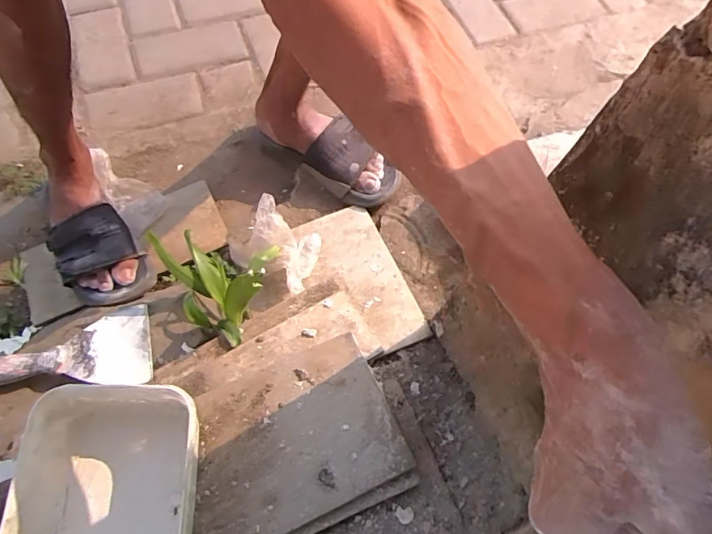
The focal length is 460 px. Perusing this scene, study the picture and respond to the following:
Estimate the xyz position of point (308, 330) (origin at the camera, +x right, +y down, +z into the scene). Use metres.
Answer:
(-0.056, 0.074, 0.539)

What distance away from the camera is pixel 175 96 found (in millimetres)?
802

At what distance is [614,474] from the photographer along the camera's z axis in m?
0.182

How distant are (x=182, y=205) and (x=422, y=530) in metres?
0.540

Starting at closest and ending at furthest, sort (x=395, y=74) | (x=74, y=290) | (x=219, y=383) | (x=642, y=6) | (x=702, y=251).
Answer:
(x=395, y=74) → (x=702, y=251) → (x=219, y=383) → (x=74, y=290) → (x=642, y=6)

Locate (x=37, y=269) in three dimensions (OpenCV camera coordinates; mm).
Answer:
(-469, 3, 642)

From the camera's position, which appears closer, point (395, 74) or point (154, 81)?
point (395, 74)

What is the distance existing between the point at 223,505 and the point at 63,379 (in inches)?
9.56

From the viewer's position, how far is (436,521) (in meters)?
0.468

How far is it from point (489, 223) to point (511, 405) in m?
0.307

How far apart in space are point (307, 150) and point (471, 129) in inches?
20.27

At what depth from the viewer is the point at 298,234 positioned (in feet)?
2.203

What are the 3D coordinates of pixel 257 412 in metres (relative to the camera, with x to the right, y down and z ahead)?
(-0.102, 0.150, 0.471)

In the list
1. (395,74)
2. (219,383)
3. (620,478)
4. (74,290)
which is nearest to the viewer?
(620,478)

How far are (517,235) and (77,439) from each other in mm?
447

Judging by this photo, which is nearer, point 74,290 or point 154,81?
point 74,290

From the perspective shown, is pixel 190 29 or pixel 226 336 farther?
pixel 190 29

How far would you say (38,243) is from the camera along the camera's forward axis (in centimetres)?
68.4

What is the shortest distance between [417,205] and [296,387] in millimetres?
341

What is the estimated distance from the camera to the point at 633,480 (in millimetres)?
179

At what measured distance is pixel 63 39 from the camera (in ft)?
1.425

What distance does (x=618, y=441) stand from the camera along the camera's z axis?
0.588 ft

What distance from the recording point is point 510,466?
49.6 centimetres
